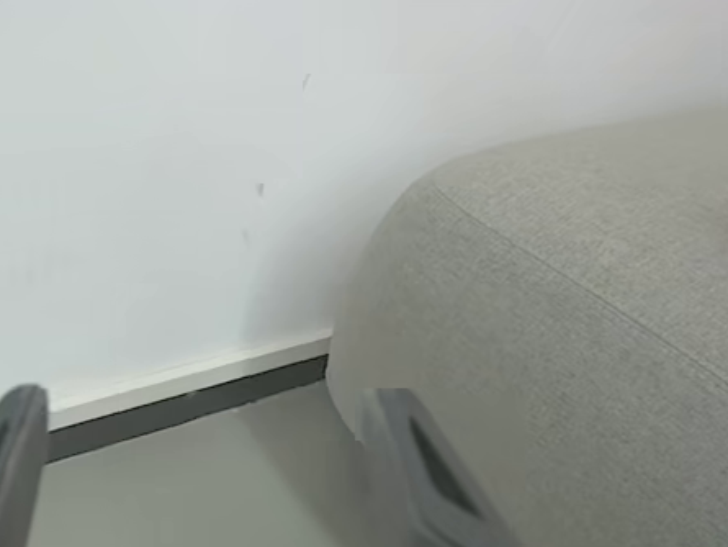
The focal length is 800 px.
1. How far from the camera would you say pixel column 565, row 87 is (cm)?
87.9 centimeters
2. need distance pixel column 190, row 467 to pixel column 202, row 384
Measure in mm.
81 millimeters
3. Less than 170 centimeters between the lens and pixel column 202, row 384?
Yes
